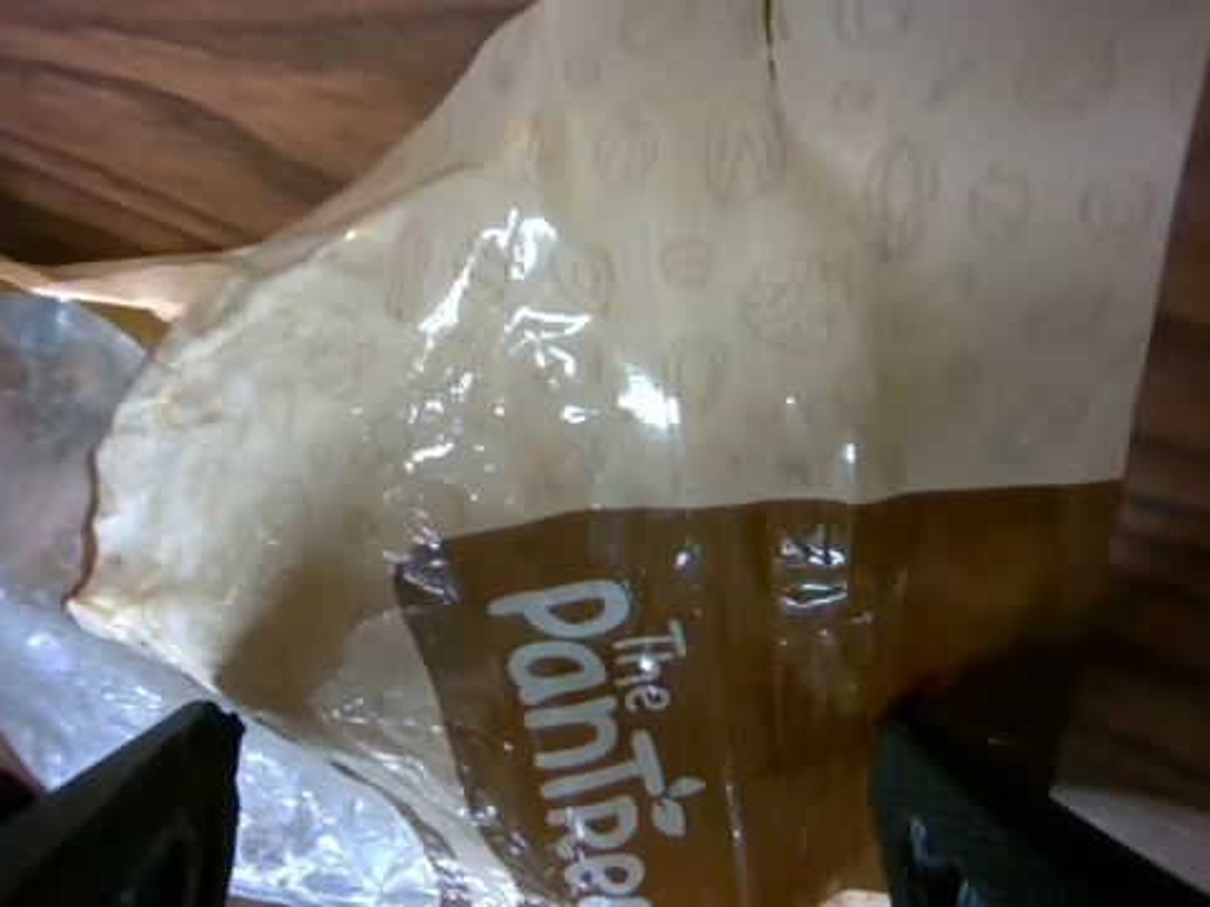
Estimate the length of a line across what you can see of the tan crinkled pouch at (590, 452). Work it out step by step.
Actual size ≈ 11.2 cm
Edges: (99, 452), (1123, 452)
Size in the image = 1123 − 99 = 1024 px
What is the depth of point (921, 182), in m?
0.066
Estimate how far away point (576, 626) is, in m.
0.086
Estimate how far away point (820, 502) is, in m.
0.077
